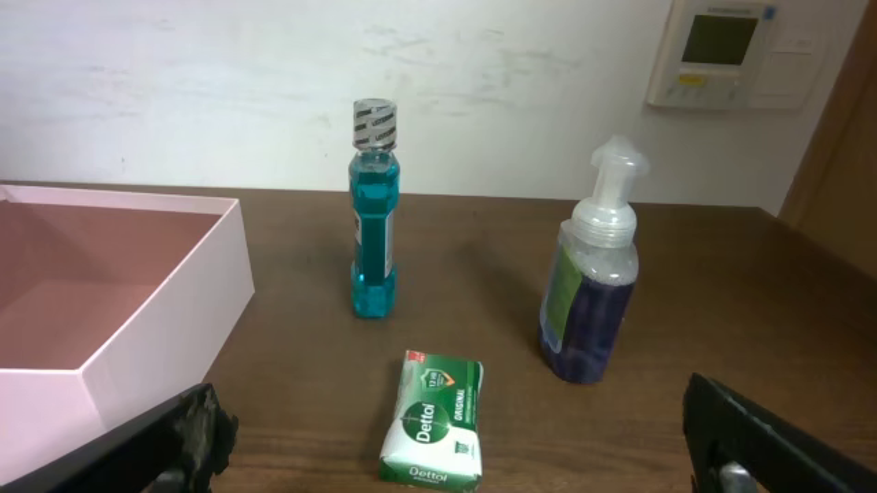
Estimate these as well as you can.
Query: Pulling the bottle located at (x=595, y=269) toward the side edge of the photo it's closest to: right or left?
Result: Right
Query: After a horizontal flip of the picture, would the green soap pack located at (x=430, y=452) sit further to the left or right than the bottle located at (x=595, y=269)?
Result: Right
